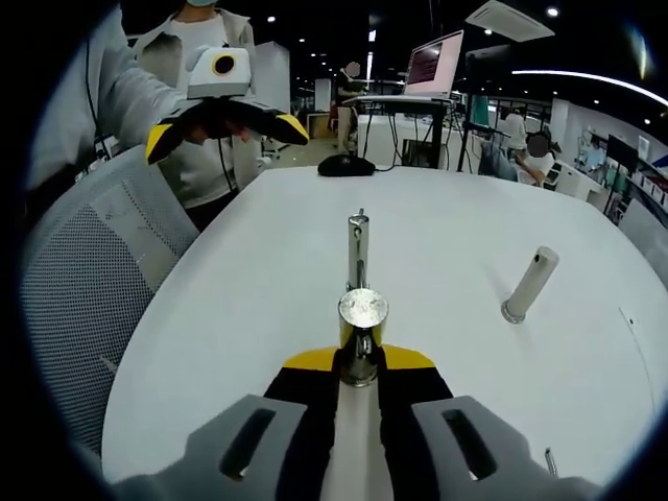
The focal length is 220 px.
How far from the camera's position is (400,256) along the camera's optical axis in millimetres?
212

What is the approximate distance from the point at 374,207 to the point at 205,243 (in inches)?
9.02

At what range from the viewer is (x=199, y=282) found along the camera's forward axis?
7.01 inches

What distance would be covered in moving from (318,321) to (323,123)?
4.994m

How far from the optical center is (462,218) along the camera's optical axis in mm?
278

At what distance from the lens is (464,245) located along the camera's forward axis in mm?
226

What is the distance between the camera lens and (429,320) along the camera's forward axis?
5.88 inches

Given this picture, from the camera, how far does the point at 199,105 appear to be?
165mm

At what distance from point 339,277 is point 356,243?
5.2 centimetres

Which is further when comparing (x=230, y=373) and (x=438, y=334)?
(x=438, y=334)

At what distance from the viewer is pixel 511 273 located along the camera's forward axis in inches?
7.31

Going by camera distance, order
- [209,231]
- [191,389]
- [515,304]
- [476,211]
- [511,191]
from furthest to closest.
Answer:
1. [511,191]
2. [476,211]
3. [209,231]
4. [515,304]
5. [191,389]

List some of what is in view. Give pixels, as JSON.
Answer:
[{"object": "mesh chair", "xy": [94, 303]}]

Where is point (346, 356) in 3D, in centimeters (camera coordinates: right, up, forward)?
(-0.2, -5.3, 10.2)

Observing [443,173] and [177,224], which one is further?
[443,173]

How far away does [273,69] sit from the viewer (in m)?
2.876

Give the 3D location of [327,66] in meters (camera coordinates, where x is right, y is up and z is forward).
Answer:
(-0.536, 4.491, 3.932)

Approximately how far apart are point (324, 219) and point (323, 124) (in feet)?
15.879
